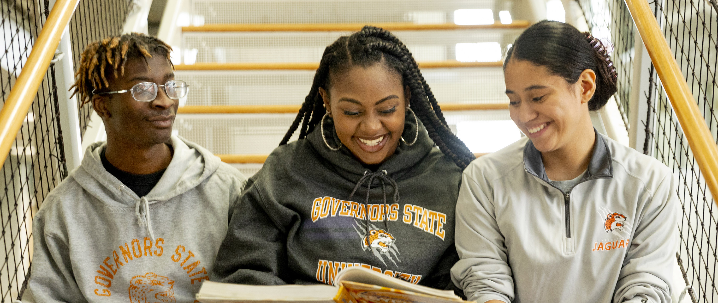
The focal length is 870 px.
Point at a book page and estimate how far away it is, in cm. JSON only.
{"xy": [388, 281], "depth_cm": 126.1}
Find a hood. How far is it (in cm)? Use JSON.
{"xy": [165, 188], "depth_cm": 163.4}
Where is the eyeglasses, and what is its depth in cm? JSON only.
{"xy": [153, 89], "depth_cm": 160.1}
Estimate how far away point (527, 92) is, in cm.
146.2
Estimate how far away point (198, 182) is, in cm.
165.1
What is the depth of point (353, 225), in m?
1.586
